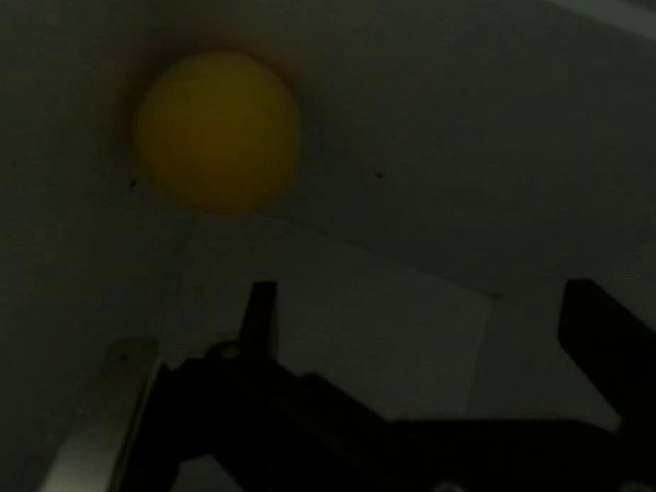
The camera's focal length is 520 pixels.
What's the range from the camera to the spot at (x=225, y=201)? roughly 8.2 in
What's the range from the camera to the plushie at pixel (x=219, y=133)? roughly 7.6 in
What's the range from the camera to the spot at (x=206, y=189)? roughly 8.0 in
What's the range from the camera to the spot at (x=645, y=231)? roughly 8.7 in
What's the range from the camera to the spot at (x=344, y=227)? roughly 13.5 in
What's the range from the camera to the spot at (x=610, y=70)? roughly 6.0 in
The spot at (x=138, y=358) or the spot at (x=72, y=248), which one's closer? the spot at (x=138, y=358)
